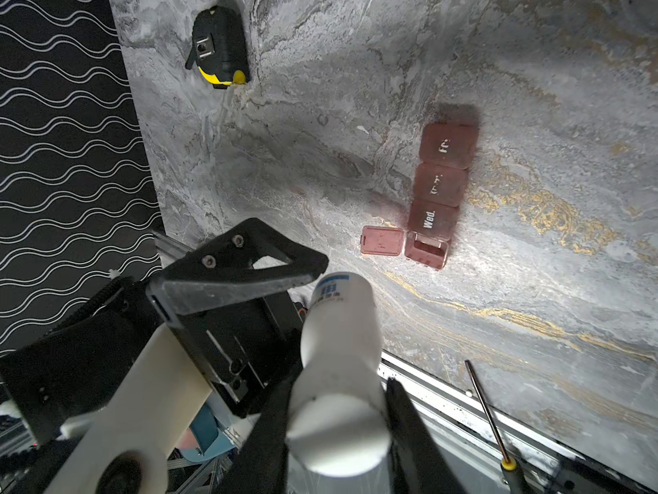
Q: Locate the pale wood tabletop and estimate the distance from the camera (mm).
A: pale wood tabletop not found
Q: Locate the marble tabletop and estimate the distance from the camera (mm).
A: [598, 300], 198 millimetres
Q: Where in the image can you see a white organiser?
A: white organiser not visible
